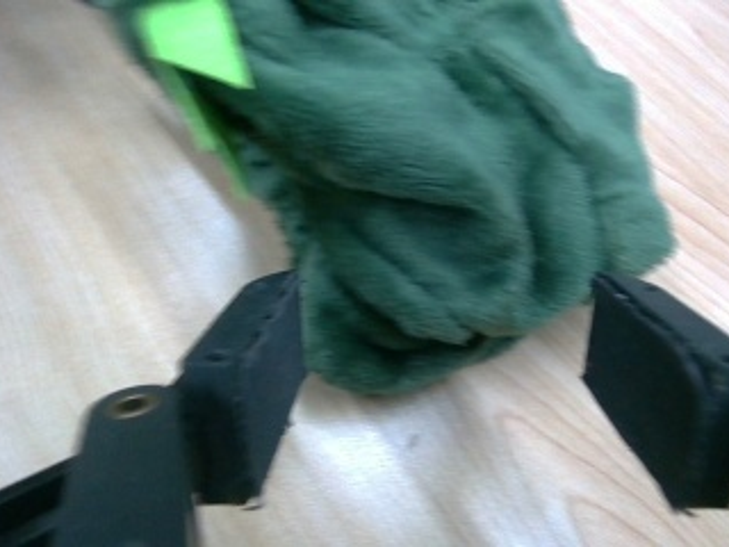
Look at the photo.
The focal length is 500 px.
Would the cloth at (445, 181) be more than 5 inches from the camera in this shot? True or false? false
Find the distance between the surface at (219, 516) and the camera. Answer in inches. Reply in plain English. It's about 4.8 inches away.
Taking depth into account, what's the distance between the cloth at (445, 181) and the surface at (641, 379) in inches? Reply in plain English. About 2.0 inches apart.
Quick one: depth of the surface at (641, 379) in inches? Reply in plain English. It's about 3.0 inches away.
